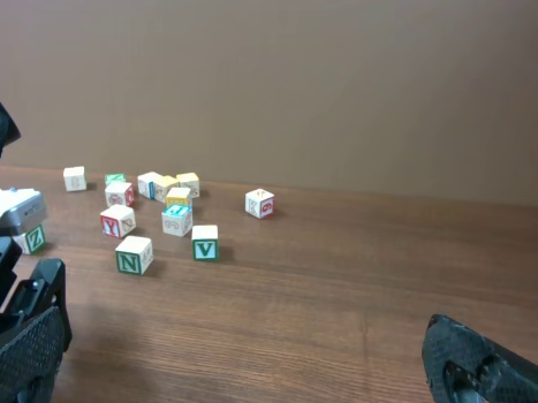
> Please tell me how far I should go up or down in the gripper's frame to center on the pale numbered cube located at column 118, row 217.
Down: 15.2 centimetres.
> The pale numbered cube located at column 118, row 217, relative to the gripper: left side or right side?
Left.
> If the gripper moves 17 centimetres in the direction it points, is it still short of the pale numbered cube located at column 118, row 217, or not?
Yes.
